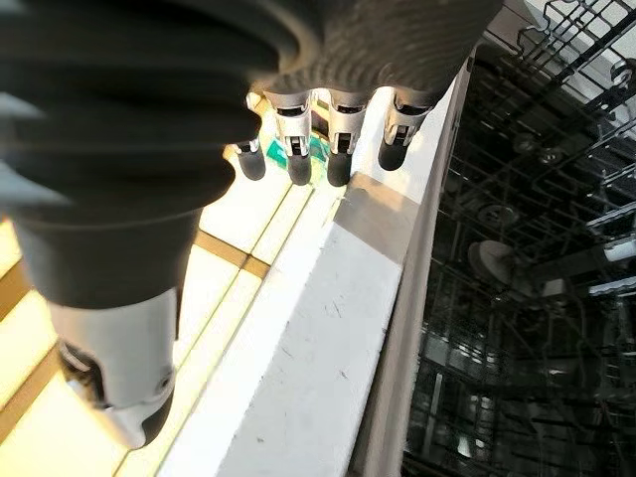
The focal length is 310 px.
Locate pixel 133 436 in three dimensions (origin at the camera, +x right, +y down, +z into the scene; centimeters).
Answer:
(-4.6, 4.9, 8.4)

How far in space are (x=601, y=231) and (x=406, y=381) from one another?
0.311 metres

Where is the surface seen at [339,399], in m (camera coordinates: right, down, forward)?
(0.013, 0.051, 0.111)

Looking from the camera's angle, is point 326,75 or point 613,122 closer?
point 326,75

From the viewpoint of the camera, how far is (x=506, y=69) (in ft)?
1.484

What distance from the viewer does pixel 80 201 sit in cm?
4.9

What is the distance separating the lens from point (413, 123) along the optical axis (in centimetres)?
12.4

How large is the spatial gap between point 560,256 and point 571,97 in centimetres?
25.7

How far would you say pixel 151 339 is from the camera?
72 mm

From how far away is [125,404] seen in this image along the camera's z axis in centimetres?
7.8

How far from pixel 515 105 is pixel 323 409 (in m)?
0.563

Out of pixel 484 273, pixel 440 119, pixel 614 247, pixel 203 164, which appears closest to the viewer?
pixel 203 164

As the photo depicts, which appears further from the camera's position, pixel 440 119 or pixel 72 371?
pixel 440 119

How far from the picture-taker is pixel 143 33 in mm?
43

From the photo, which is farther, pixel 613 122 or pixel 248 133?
pixel 613 122

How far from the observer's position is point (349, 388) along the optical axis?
4.47 inches

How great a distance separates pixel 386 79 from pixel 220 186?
57 millimetres

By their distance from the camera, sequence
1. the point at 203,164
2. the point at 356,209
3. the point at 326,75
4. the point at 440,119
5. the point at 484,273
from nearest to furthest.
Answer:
the point at 203,164 → the point at 326,75 → the point at 356,209 → the point at 440,119 → the point at 484,273

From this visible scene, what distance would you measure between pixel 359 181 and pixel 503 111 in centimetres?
47.3

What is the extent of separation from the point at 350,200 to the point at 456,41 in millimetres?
84

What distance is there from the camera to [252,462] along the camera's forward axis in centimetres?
9.7

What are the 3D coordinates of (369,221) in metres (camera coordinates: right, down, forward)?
(0.031, -0.016, 0.150)

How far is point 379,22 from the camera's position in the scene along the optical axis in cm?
6.6
